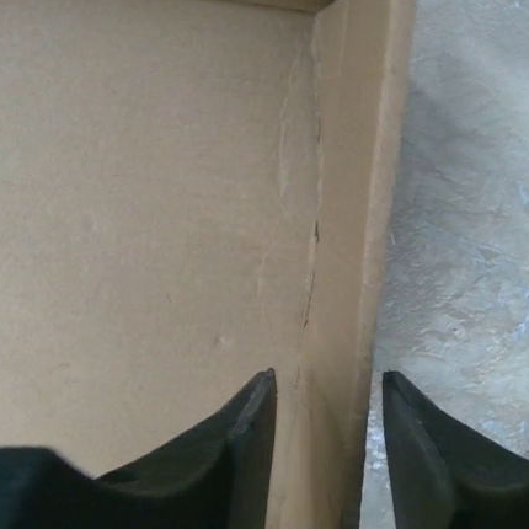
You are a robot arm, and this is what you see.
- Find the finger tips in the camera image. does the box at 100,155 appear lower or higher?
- Higher.
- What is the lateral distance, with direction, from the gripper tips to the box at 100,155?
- 6.6 centimeters left.
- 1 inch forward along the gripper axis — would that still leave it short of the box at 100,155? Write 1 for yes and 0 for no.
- 1
